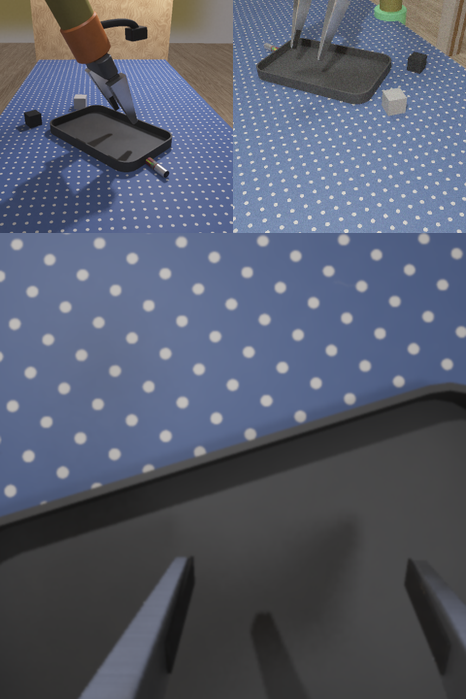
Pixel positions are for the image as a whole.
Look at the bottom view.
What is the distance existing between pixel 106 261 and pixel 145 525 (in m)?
0.12

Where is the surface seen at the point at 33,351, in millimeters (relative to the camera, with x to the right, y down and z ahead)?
(-90, -52, 217)

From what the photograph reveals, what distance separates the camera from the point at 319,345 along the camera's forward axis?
0.673 ft

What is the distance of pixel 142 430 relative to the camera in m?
0.21

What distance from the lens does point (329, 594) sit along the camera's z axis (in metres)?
0.19

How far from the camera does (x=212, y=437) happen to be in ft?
0.68

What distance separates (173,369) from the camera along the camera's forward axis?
0.691 feet

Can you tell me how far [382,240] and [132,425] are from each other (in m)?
0.14

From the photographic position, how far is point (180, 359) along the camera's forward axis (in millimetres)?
211

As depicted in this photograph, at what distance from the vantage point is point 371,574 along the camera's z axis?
19.3 centimetres

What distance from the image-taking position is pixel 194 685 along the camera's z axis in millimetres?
197

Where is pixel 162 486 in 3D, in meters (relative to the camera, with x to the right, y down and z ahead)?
(-0.031, 0.009, 0.204)

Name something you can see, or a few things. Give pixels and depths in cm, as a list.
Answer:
- tray [273,584]: 19.7 cm
